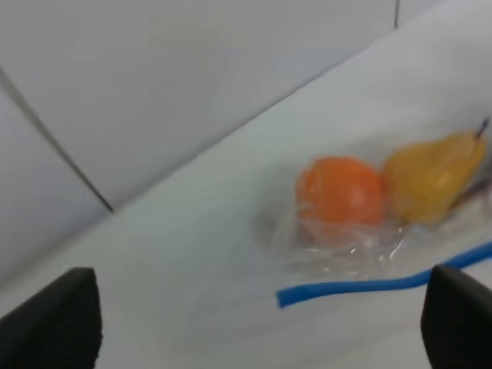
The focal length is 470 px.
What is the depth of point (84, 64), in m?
0.412
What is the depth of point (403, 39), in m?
0.585
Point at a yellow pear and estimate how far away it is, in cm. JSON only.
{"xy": [436, 184], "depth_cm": 38.5}
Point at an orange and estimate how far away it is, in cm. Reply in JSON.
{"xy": [327, 184], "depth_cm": 40.0}
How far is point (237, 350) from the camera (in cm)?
37.8
